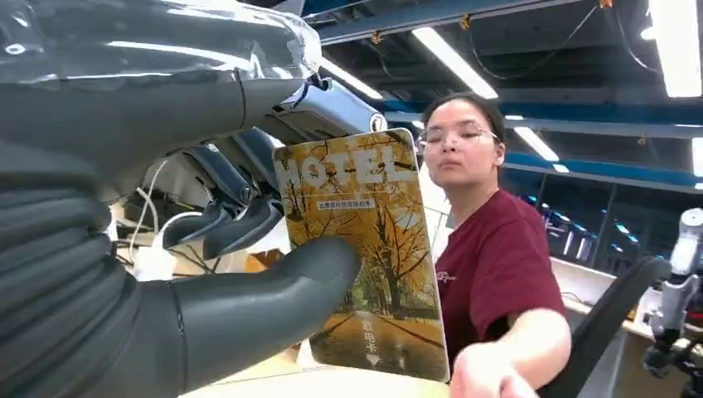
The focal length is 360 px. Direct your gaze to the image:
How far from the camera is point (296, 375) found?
374 mm

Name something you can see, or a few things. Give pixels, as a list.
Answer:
- card [364,249]
